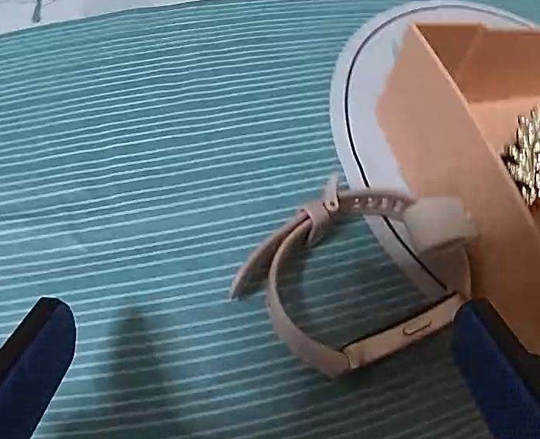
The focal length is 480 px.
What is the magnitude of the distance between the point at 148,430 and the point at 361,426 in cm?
6.2

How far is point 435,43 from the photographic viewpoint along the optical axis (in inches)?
6.24

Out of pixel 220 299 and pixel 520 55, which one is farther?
pixel 520 55

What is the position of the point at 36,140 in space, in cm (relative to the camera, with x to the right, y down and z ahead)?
(-9.1, -2.9, 16.7)

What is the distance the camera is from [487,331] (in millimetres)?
95

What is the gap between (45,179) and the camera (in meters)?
0.160

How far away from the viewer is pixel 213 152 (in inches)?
6.81

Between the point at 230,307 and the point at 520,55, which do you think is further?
the point at 520,55

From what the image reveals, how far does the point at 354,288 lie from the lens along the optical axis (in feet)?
0.502

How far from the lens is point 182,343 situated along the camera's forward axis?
139 mm

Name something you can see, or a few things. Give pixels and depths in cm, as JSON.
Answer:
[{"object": "tree-print tablecloth", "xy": [120, 128], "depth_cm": 17.4}, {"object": "pink tray", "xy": [446, 142], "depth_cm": 14.5}, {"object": "watch", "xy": [338, 267], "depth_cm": 15.6}]

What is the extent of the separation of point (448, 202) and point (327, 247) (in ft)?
0.143

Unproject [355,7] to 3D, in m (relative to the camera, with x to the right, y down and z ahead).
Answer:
(0.045, -0.109, 0.226)

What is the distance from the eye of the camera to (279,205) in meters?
0.165

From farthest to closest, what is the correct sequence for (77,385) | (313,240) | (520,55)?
(520,55)
(313,240)
(77,385)

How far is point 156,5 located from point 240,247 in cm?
13.4

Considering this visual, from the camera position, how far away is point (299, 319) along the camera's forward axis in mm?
146
